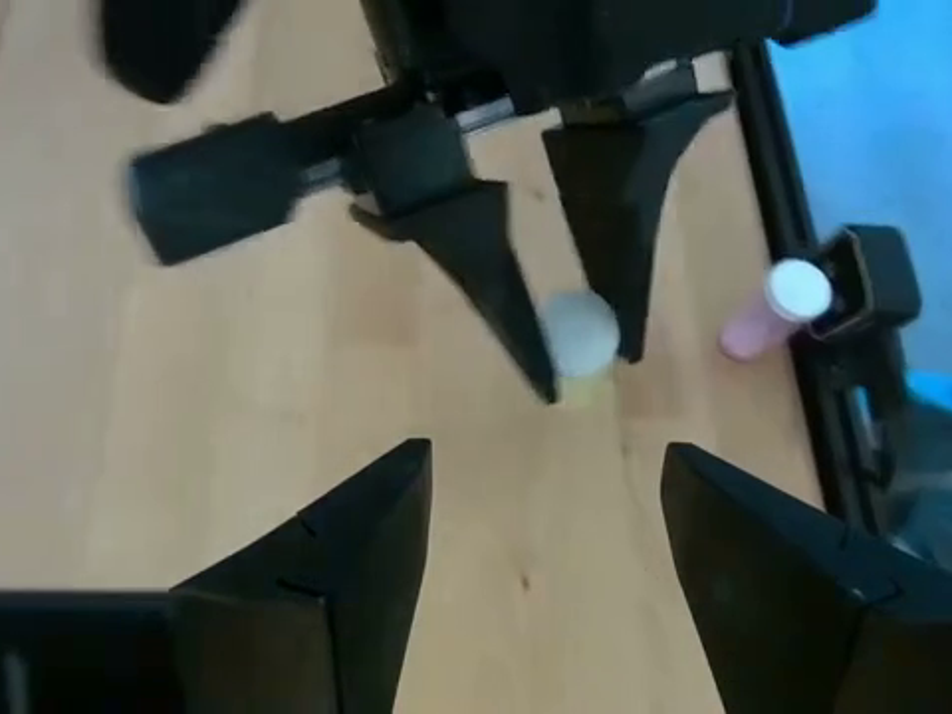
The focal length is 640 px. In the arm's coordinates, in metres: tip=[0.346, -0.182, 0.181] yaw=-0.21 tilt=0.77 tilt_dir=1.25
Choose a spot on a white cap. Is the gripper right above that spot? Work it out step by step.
White cap: pixel (796, 286)
Going straight down, the gripper lands at: (474, 581)
Error right in the picture ≈ 0.132 m
Error up in the picture ≈ 0.114 m
Picture right, in the arm's axes = (cos(yaw), sin(yaw)) = (cos(-0.21), sin(-0.21)) = (0.978, -0.208)
Picture up, in the arm's axes = (-sin(yaw), cos(yaw)) = (0.208, 0.978)
Move = error right × picture right + error up × picture up = 0.132 × (0.978, -0.208) + 0.114 × (0.208, 0.978) = (0.153, 0.084) m
Target = tip + move = (0.346, -0.182) + (0.153, 0.084) = (0.499, -0.098) m
Distance to move = √(0.153² + 0.084²) = 0.175 m
Lined up (within 0.02 m)? 0.175 ≥ 0.02, so no
